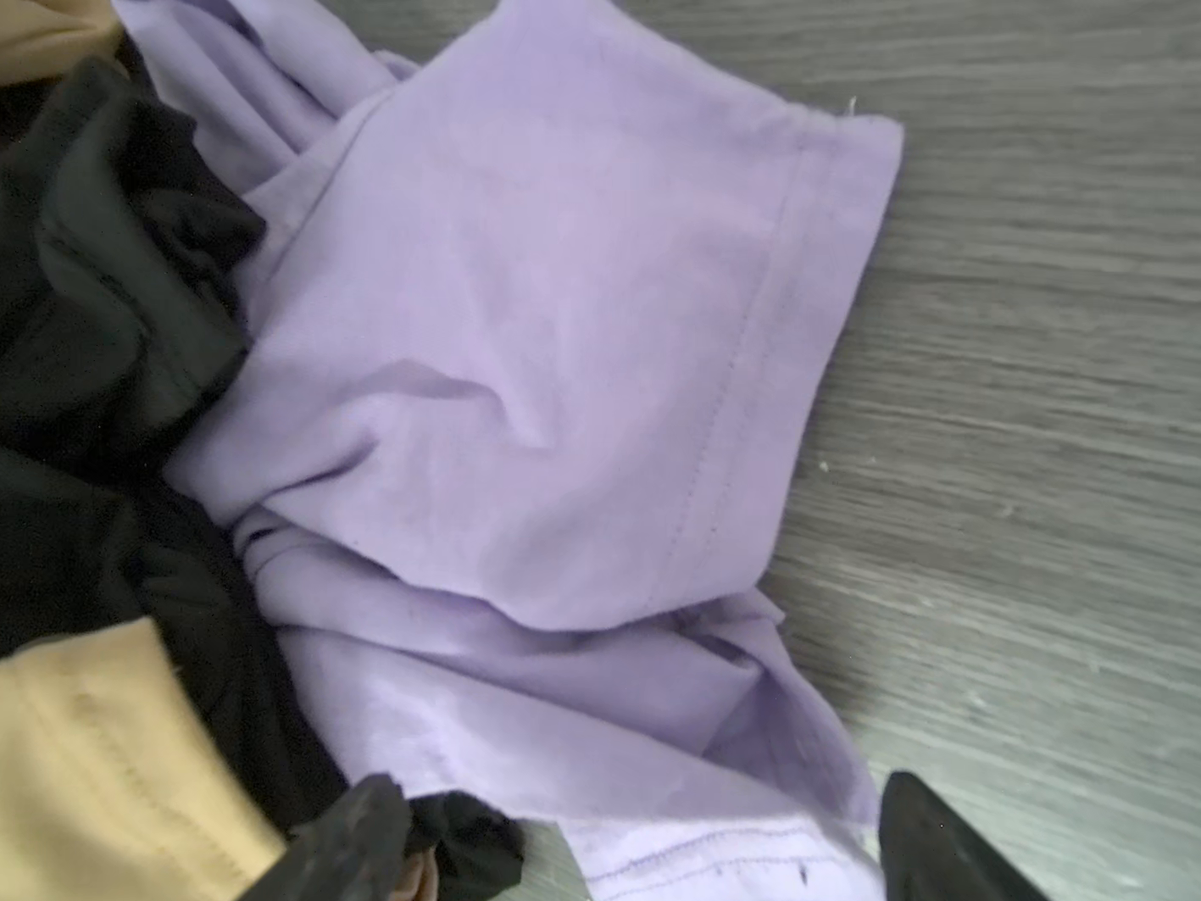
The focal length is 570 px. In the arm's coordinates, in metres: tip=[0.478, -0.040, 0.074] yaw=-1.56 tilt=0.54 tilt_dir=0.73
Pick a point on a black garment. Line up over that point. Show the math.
Black garment: pixel (21, 341)
Spot straight below the gripper: (647, 780)
Gap right in the image ≈ -0.134 m
Gap up in the image ≈ 0.077 m
Image right, in the arm's axes = (cos(yaw), sin(yaw)) = (cos(-1.56), sin(-1.56)) = (0.011, -1.000)
Image up, in the arm's axes = (-sin(yaw), cos(yaw)) = (1.000, 0.011)
Move = gap right * image right + gap up * image up = -0.134 * (0.011, -1.000) + 0.077 * (1.000, 0.011) = (0.076, 0.135) m
Goal = tip + move = (0.478, -0.040) + (0.076, 0.135) = (0.554, 0.095) m
Distance to move = sqrt(0.076^2 + 0.135^2) = 0.155 m
Already lined up (within 0.02 m)? 0.155 >= 0.02, so no
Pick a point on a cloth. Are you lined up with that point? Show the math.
Cloth: pixel (553, 273)
Spot straight below the gripper: (647, 780)
Gap right in the image ≈ -0.025 m
Gap up in the image ≈ 0.090 m
Image right, in the arm's axes = (cos(yaw), sin(yaw)) = (cos(-1.56), sin(-1.56)) = (0.011, -1.000)
Image up, in the arm's axes = (-sin(yaw), cos(yaw)) = (1.000, 0.011)
Move = gap right * image right + gap up * image up = -0.025 * (0.011, -1.000) + 0.090 * (1.000, 0.011) = (0.090, 0.026) m
Goal = tip + move = (0.478, -0.040) + (0.090, 0.026) = (0.568, -0.014) m
Distance to move = sqrt(0.090^2 + 0.026^2) = 0.094 m
Lined up (within 0.02 m)? 0.094 >= 0.02, so no
